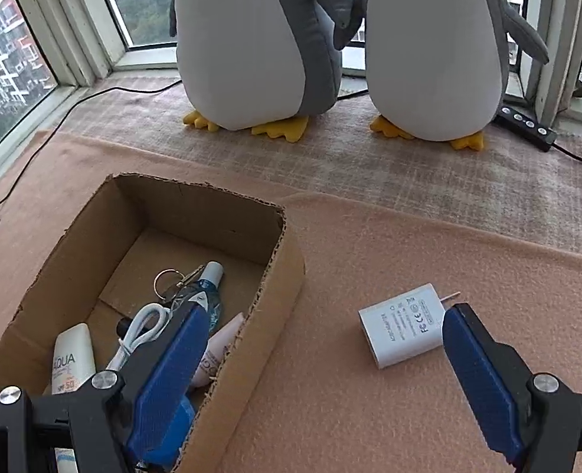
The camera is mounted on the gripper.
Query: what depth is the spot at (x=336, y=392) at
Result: Roughly 7.8 in.
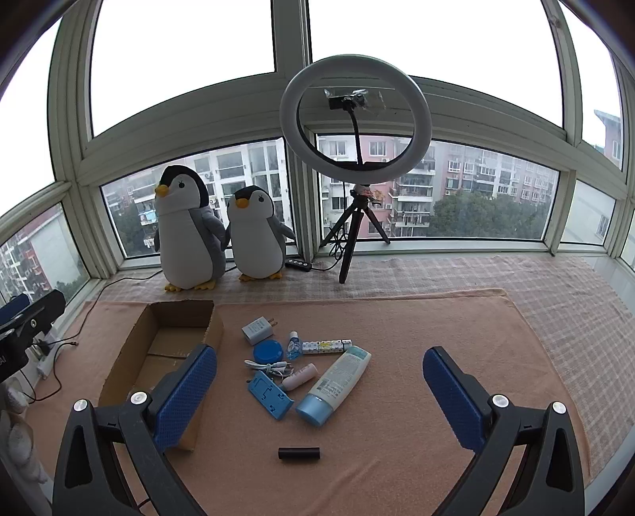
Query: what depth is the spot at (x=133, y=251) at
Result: Roughly 26.5 in.
